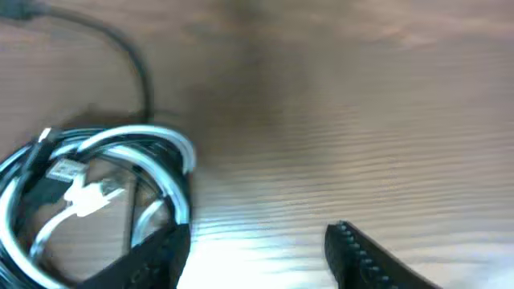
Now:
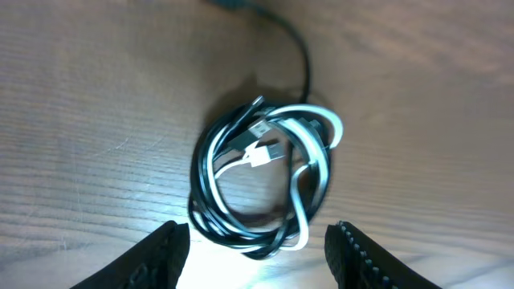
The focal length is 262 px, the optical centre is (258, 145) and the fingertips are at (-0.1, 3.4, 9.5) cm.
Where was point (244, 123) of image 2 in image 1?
[40, 168]
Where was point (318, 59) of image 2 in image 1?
[158, 63]
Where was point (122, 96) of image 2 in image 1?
out of view
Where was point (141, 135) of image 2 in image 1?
out of view
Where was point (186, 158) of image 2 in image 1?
out of view
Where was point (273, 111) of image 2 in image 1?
[85, 142]
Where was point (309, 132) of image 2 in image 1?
[148, 157]
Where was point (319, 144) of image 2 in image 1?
[166, 171]
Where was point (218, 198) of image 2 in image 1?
[42, 276]
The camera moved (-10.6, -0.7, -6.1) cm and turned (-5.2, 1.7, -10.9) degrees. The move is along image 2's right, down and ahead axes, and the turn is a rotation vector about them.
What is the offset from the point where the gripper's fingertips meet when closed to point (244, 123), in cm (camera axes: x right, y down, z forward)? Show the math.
In image 1: (40, 168)
Lens distortion: small
Corrected for the turn = (40, 168) rotated by (5.2, -1.7, 10.9) degrees = (28, 101)
Disparity in x = 28 - 244 = -216 px
Pixels from centre = 28 - 258 = -230 px
Depth = (focal length · move right - pixels from centre · move ahead) / disparity = (262 · (-10.6) - (-230) · (-6.1)) / (-216) = (-2777.2 - 1403) / (-216) = -4180.2 / (-216) = 19.4 cm
Right of the camera = (x - centre x) · depth / focal length = (244 - 258) · 19.4 / 262 = -1.0 cm
Down from the camera = (y - centre y) · depth / focal length = (123 - 145) · 19.4 / 262 = -1.6 cm
Offset = (right, down, depth) - fingertips = (-1.0, -1.6, 19.4) - (-0.1, 3.4, 9.5) = (-0.9, -5.0, 9.9) cm
Between the fingers? no
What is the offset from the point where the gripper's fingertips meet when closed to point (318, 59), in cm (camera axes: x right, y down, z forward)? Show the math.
In image 1: (158, 63)
Lens distortion: small
Corrected for the turn = (158, 63) rotated by (5.2, -1.7, 10.9) degrees = (166, 16)
Disparity in x = 166 - 318 = -152 px
Pixels from centre = 166 - 258 = -92 px
Depth = (focal length · move right - pixels from centre · move ahead) / disparity = (262 · (-10.6) - (-92) · (-6.1)) / (-152) = (-2777.2 - 561.2) / (-152) = -3338.4 / (-152) = 22.0 cm
Right of the camera = (x - centre x) · depth / focal length = (318 - 258) · 22.0 / 262 = 5.0 cm
Down from the camera = (y - centre y) · depth / focal length = (59 - 145) · 22.0 / 262 = -7.2 cm
Offset = (right, down, depth) - fingertips = (5.0, -7.2, 22.0) - (-0.1, 3.4, 9.5) = (5.1, -10.6, 12.5) cm
Between the fingers? no
